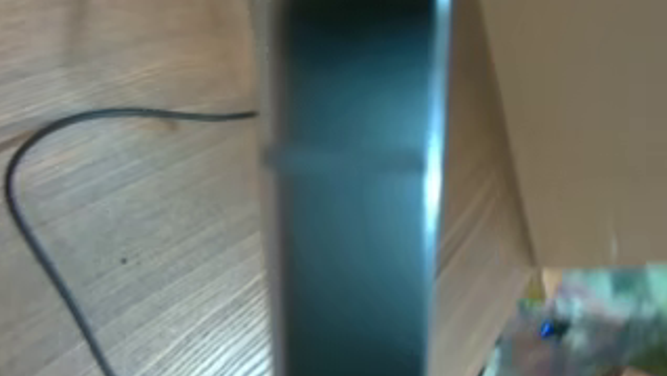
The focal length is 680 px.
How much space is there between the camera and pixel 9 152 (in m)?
0.334

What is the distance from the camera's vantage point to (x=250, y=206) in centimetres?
47.0

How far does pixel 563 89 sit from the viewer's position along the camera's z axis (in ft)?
2.683

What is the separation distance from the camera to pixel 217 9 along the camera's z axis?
0.457 meters

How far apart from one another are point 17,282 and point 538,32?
2.161 ft

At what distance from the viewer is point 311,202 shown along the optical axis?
5.2cm

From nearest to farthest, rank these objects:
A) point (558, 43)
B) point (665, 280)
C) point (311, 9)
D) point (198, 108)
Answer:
point (311, 9) < point (198, 108) < point (558, 43) < point (665, 280)

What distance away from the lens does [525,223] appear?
35.88 inches

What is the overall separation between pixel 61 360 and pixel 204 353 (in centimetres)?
9.8

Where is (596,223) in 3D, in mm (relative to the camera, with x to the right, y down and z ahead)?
(343, 46, 871)

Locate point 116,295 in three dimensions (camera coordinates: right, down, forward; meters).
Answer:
(-0.118, 0.058, 0.379)

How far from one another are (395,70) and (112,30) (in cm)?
37.1

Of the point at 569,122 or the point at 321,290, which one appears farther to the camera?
the point at 569,122

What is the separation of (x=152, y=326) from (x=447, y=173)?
16.20 inches

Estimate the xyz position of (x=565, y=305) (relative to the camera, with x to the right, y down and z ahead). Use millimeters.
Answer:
(855, 432, 2473)

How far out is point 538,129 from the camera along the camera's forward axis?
33.69 inches

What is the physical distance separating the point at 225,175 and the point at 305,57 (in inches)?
16.16

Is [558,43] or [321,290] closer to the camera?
[321,290]

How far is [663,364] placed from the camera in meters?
2.242

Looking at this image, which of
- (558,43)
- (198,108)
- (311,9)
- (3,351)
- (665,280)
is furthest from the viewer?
(665,280)

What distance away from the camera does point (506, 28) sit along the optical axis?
0.823 metres

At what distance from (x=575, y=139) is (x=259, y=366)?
542 mm

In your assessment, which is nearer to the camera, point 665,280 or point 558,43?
point 558,43
